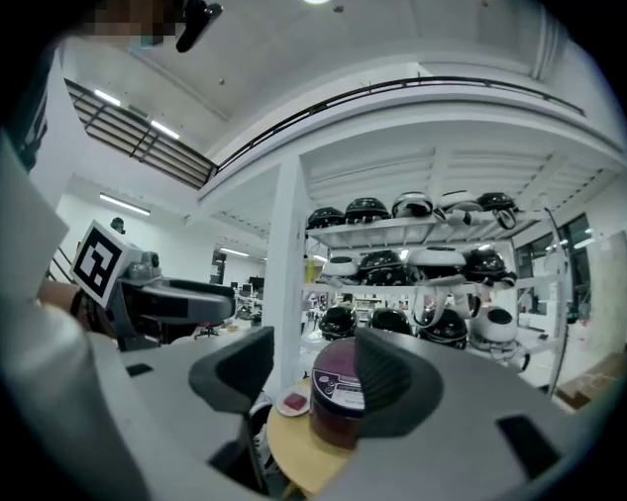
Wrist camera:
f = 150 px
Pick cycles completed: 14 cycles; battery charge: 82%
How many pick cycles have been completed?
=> 14 pick cycles have been completed.
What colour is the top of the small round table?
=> Light yellow-tan
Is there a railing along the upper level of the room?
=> Yes, there is.
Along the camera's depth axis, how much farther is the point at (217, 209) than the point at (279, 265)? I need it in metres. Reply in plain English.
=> About 1.28 m further away.
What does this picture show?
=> A wide-angle view from a gripper holding a dark reddish-purple container near a small round table, with shelves of black and white headset-like devices behind it in a large white room.
